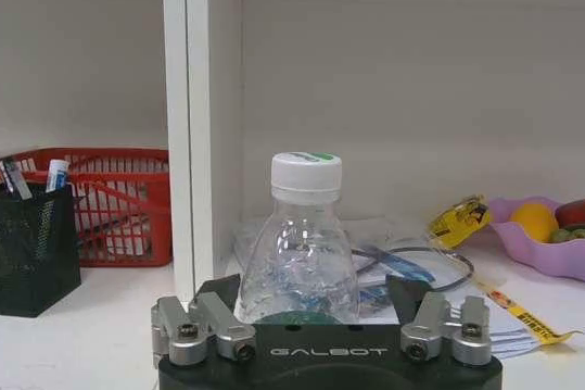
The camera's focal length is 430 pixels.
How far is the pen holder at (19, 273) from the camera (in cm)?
39.5
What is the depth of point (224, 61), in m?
0.44
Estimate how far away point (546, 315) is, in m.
0.41
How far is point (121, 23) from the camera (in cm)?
58.1
